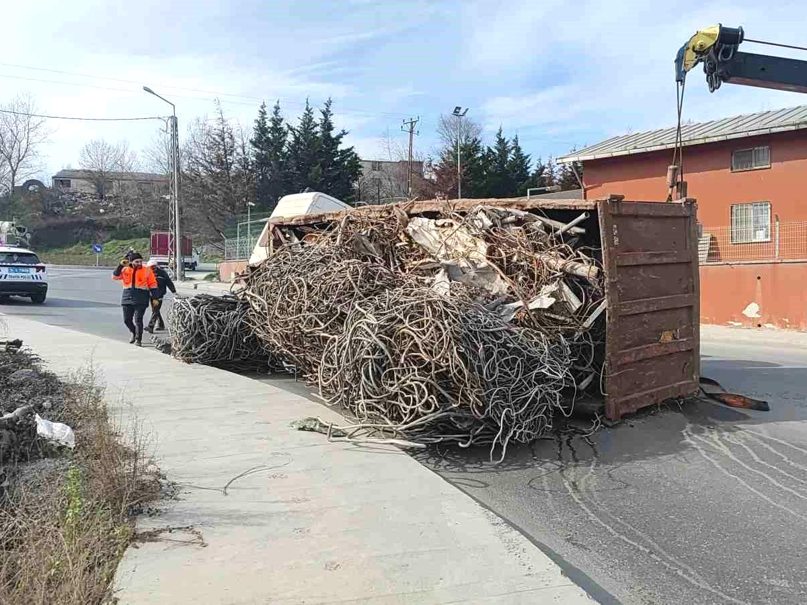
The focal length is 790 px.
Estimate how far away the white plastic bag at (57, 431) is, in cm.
610.5
